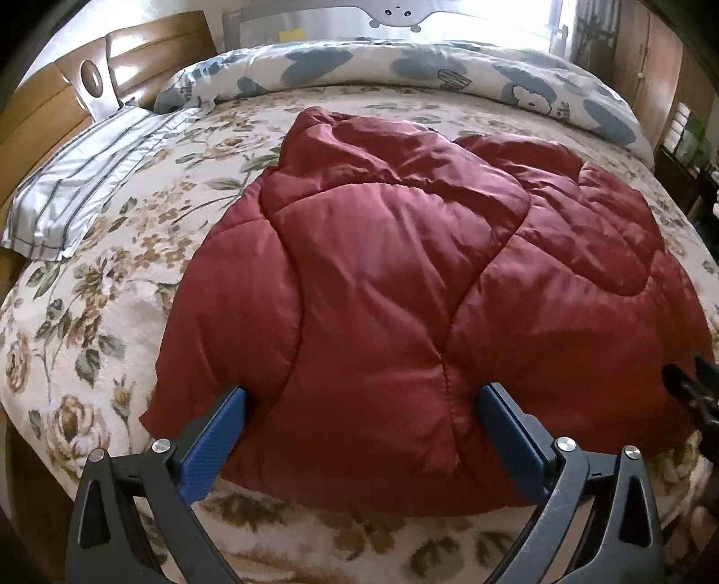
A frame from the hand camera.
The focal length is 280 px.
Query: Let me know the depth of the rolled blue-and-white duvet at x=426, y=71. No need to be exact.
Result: about 67 centimeters
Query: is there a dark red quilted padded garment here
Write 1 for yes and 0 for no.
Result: 1
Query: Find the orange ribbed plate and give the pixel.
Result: not in view
